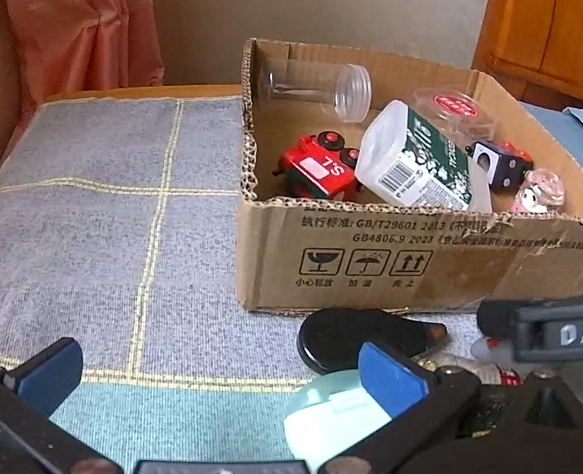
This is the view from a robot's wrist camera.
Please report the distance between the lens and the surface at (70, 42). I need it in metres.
about 0.561 metres

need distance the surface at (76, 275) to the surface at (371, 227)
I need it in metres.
about 0.172 metres

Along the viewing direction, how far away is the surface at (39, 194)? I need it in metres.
about 0.280 metres

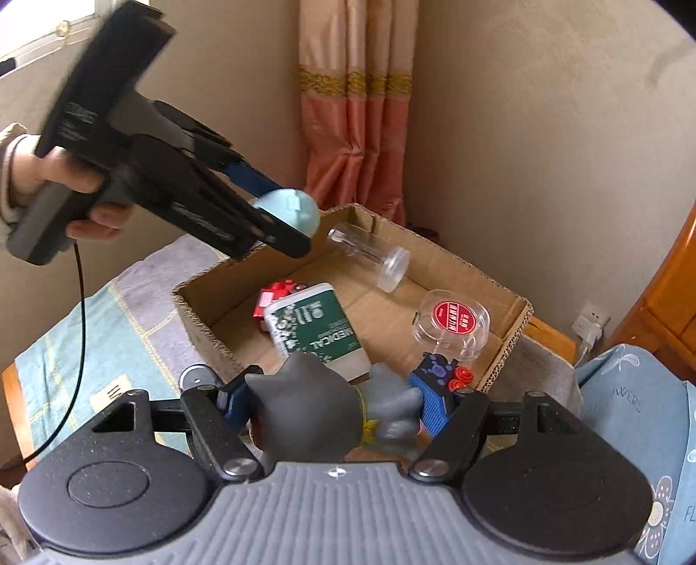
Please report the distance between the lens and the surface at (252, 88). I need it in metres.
about 0.583 metres

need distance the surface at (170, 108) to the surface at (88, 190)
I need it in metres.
about 0.102 metres

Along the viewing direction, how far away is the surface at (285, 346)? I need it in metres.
about 0.249 metres

